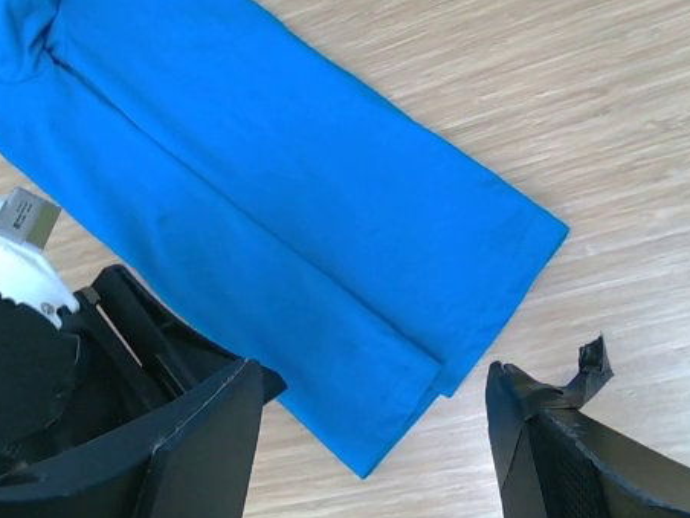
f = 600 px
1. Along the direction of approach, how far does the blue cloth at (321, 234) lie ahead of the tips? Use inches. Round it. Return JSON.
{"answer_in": 9}
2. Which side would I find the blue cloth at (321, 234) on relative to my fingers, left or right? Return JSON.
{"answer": "left"}
